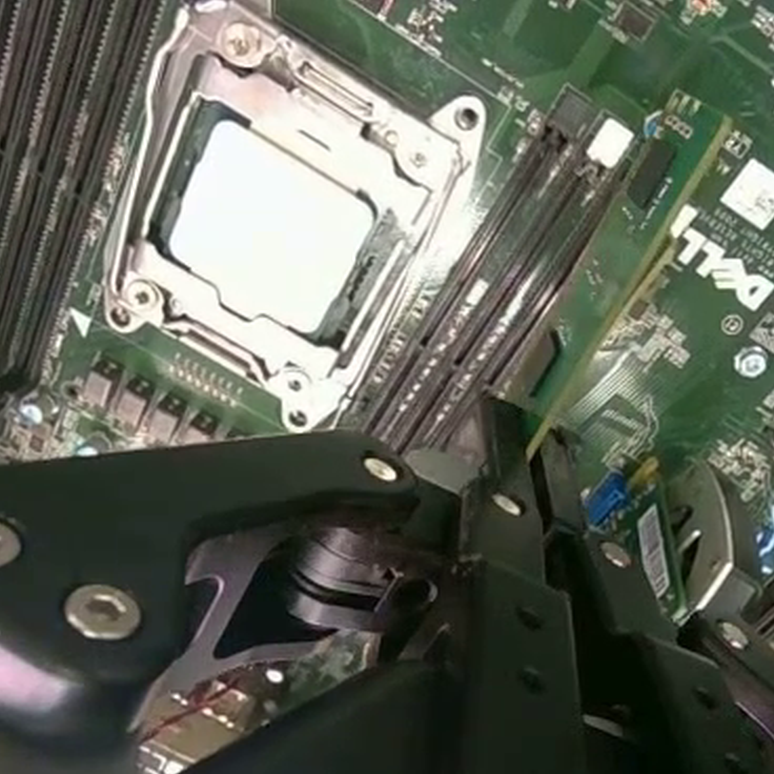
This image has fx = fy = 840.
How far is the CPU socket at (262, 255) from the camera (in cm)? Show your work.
Real size ~ 8.2 cm
Endpoints: (220, 363), (337, 65)
Apparent size = sqrt((337 - 220)**2 + (363 - 65)**2) = 320 px
Depth = focal length * real size / apparent size = 840 * 8.2 / 320 = 21.5 cm
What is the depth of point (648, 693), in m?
0.094
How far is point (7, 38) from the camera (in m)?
0.194
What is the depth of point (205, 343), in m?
0.226
